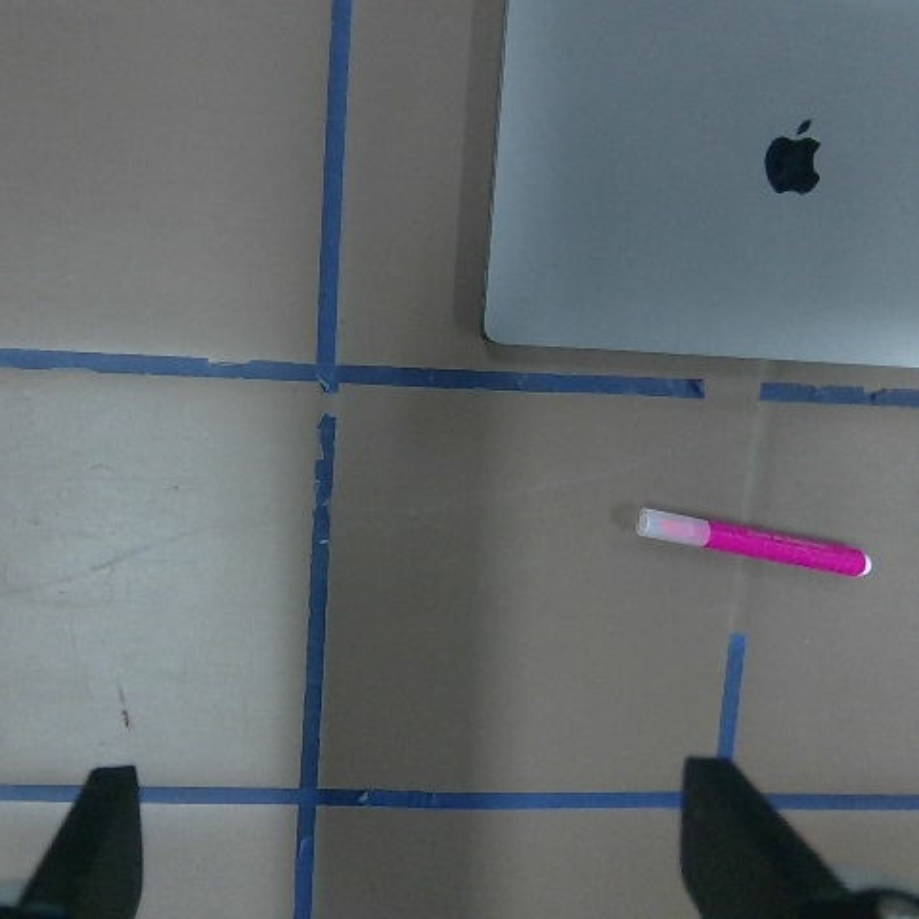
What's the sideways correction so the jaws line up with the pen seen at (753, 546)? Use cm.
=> Right 21.6 cm
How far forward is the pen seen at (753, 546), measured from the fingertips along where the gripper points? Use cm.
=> About 32.4 cm
